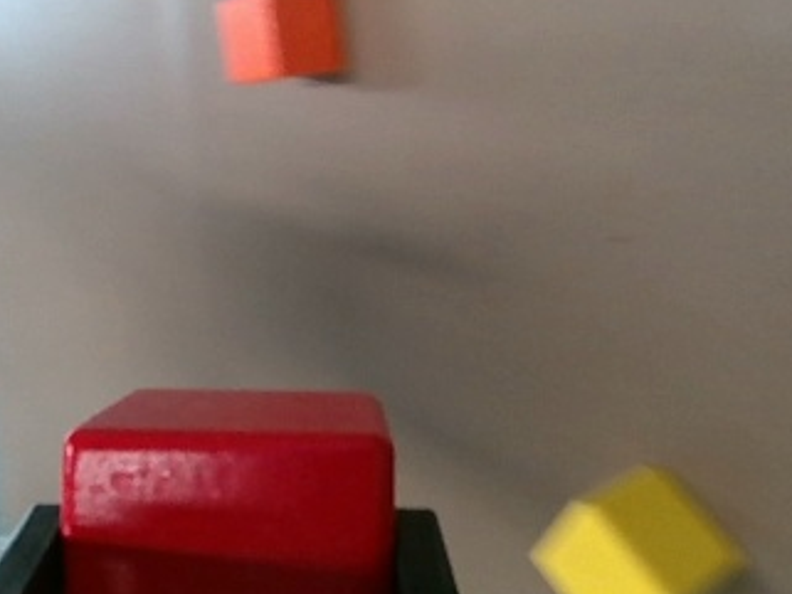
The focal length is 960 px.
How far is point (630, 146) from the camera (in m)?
0.403
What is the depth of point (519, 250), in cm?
46.8
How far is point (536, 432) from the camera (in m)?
0.481
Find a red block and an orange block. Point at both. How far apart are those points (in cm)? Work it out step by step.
Red block: pixel (228, 516), depth ≈ 14.4 cm
Orange block: pixel (277, 30), depth ≈ 53.1 cm
Offset in the image plane ≈ 14.7 cm
Depth offset = 53.1 - 14.4 = 38.7 cm
Total distance = √(offset in the image plane² + depth offset²) = √(14.7² + 38.7²) = 41.4 cm
